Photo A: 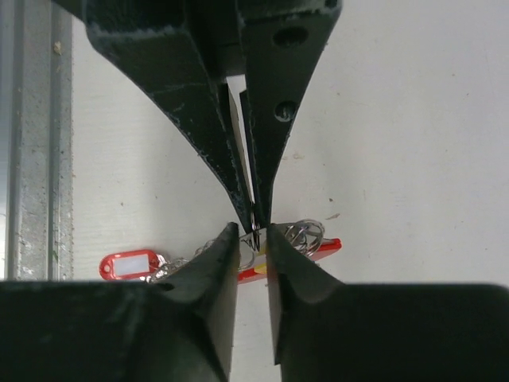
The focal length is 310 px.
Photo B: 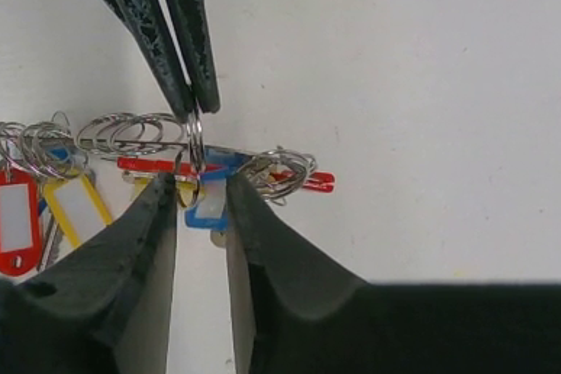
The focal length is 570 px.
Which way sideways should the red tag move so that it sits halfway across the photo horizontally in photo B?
right
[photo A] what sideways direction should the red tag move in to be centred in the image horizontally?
right
